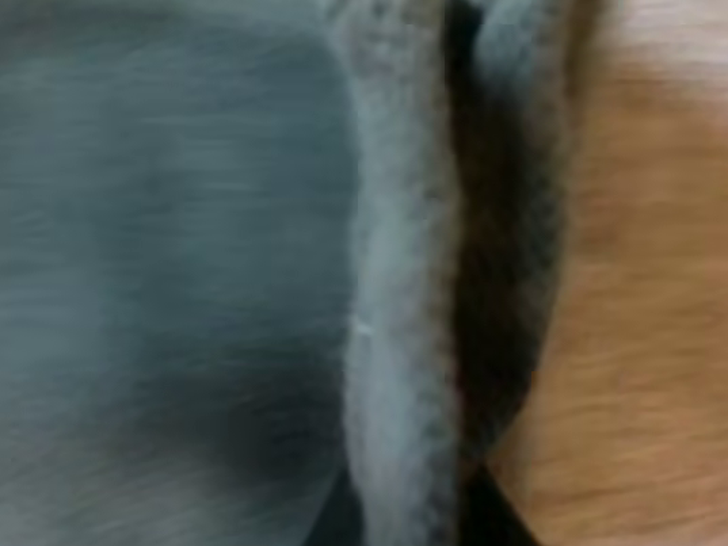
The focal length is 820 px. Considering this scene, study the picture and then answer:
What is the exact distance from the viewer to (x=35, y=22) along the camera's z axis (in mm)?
147

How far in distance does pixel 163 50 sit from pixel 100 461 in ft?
0.24

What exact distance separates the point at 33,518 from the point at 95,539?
0.01m

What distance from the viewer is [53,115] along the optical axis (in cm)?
14.7

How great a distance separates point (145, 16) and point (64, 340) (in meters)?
0.06

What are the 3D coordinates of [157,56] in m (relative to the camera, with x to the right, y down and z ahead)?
(-0.036, -0.038, 0.146)

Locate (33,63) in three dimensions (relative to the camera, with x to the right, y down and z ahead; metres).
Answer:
(-0.059, -0.037, 0.148)

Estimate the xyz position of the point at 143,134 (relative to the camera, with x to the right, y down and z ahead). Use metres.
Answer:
(-0.039, -0.024, 0.146)

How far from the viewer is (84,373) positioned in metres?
0.15

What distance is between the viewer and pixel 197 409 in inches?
5.83

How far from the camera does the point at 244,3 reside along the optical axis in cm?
14.6

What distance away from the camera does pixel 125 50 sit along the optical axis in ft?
0.48

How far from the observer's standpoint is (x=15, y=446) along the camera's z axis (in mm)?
148

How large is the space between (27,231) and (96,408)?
3.4 centimetres

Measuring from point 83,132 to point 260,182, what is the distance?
3.2 cm

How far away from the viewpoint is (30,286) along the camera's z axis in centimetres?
14.9

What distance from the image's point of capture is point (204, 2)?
146 millimetres

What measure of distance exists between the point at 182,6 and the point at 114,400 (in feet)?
0.23
